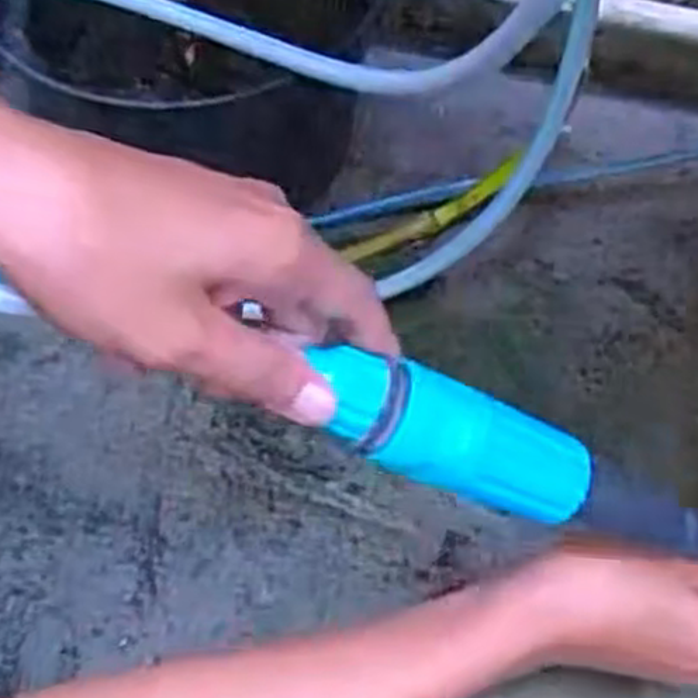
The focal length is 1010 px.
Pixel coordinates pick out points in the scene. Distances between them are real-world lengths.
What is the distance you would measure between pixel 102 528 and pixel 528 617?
267mm

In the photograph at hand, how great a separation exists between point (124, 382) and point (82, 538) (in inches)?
3.62

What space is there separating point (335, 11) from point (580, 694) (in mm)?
430

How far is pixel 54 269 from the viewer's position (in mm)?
257

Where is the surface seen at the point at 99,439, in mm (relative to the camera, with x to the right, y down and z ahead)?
(-141, 50, 589)

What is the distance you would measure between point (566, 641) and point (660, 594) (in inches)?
1.60

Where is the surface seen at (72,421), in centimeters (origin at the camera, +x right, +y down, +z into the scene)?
(-15.8, 4.0, 59.5)

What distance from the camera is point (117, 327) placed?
10.43 inches

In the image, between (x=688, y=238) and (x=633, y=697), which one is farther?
(x=688, y=238)

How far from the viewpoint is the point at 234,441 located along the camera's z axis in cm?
57.8

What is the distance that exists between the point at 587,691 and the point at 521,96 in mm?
372

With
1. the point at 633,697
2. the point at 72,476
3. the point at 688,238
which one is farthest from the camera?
the point at 688,238

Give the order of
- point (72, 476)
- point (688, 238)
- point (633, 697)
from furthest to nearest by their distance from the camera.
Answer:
point (688, 238)
point (72, 476)
point (633, 697)

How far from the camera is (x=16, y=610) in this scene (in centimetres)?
54.0

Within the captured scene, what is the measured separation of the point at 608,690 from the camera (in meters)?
0.495

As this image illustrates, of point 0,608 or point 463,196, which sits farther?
point 463,196

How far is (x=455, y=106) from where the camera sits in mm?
670

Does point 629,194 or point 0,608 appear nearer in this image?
point 0,608

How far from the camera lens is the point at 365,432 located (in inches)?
12.42

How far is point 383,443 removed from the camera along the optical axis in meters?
0.317

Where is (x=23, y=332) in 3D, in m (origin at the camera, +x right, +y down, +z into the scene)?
(-0.195, -0.011, 0.621)

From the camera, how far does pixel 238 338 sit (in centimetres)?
27.9

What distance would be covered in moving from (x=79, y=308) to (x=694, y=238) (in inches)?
18.78
